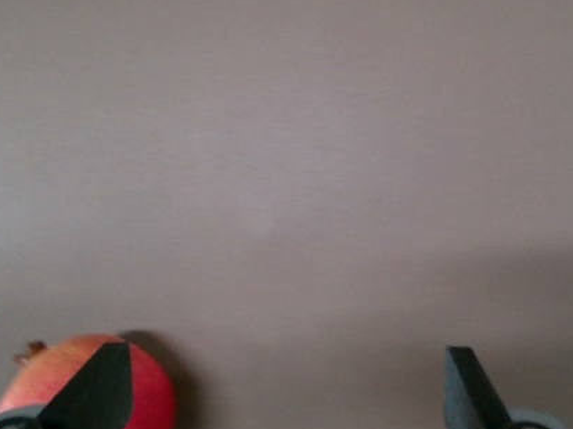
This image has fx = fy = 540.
the apple @ (x=154, y=421) in-plane fingertip correction	7 cm to the left, 7 cm down.
fingertips to the apple @ (x=154, y=421) along approach axis	9 cm.
